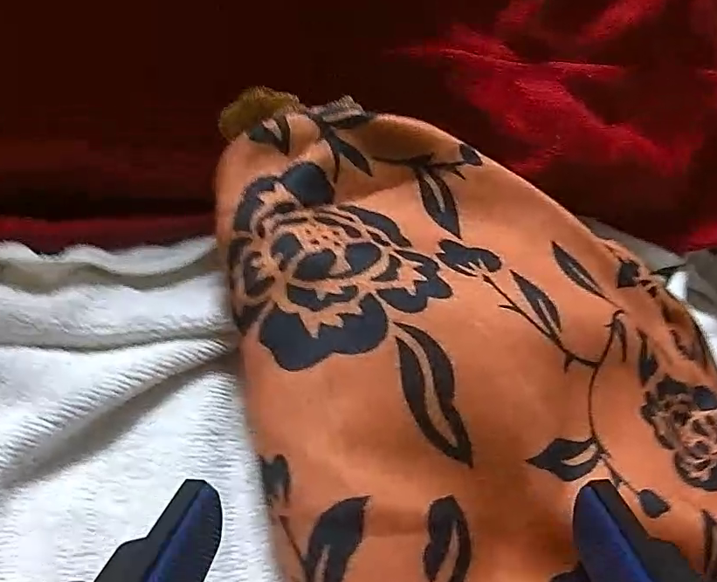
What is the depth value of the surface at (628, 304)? about 8.4 inches
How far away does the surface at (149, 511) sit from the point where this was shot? about 5.6 inches
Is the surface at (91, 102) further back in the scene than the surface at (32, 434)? yes
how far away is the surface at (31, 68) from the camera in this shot about 6.7 inches
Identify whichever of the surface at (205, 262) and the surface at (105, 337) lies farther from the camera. the surface at (205, 262)
